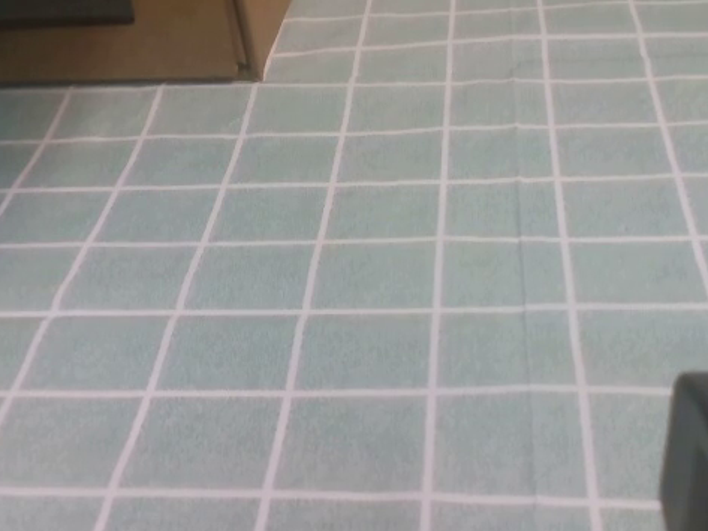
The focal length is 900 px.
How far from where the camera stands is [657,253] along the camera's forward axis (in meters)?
0.34

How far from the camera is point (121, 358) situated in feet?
1.07

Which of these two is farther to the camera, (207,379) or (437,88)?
(437,88)

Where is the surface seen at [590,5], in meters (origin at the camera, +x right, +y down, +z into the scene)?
(0.131, -0.145, 0.501)

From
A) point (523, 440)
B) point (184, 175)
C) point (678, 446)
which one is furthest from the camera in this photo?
point (184, 175)

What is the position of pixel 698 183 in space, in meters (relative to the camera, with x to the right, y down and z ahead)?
(0.142, -0.034, 0.369)

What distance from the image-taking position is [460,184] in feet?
1.26

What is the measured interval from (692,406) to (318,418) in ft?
0.67

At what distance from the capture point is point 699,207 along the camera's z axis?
0.36 metres

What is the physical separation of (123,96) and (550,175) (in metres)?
0.23

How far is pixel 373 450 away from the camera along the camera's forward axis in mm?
282

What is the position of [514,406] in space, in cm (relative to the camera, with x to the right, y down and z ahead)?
(5.2, 4.5, 28.9)

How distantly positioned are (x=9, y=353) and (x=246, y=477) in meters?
0.11

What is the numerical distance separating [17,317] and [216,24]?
0.18 m

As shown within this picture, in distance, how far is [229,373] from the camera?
0.31 meters

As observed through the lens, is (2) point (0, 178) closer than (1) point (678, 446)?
No

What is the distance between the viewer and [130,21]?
451mm

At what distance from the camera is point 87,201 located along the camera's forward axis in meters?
0.40

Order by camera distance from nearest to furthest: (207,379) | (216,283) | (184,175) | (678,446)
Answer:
(678,446) < (207,379) < (216,283) < (184,175)

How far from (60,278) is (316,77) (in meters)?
0.18

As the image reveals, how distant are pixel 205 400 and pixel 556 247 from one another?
14.4 centimetres

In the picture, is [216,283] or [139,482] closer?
[139,482]

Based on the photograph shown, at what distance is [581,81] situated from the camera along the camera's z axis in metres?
0.44
